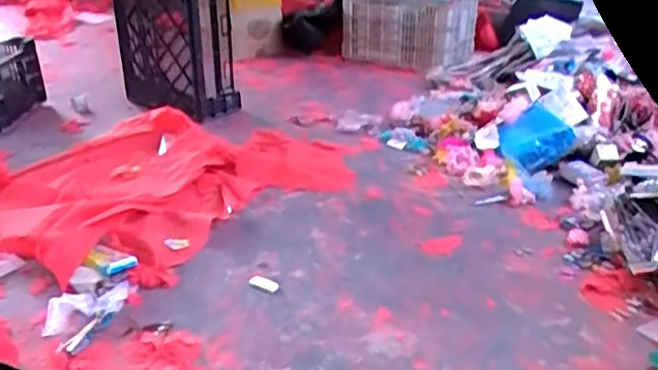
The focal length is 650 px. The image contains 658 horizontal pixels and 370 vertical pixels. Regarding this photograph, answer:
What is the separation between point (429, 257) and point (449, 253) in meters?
0.050

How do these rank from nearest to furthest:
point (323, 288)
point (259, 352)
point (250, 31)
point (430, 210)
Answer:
point (259, 352)
point (323, 288)
point (430, 210)
point (250, 31)

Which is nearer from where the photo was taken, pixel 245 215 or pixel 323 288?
pixel 323 288

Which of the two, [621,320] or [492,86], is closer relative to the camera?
[621,320]

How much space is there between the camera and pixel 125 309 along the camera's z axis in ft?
4.170

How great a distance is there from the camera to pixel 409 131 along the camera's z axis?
78.70 inches

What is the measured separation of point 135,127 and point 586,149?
4.226 ft

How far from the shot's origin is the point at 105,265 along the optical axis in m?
1.337

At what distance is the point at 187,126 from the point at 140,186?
350mm

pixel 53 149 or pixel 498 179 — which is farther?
pixel 53 149

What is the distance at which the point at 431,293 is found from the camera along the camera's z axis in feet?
4.492

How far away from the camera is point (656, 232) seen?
1349 mm

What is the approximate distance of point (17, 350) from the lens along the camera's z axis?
1.154 meters

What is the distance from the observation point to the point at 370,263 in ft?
4.840

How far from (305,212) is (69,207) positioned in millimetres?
553

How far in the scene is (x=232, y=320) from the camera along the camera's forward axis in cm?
120.5

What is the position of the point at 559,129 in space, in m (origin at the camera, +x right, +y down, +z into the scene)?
(0.645, -0.155, 1.820)

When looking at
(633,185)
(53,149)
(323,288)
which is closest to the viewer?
(323,288)

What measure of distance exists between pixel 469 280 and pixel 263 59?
1.687 meters

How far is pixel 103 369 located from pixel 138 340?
3.48 inches

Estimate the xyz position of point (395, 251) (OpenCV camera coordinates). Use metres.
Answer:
(0.157, 0.157, 1.525)

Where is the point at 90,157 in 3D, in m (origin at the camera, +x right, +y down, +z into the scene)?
(-0.710, -0.082, 1.932)

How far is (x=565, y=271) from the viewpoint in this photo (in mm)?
1394
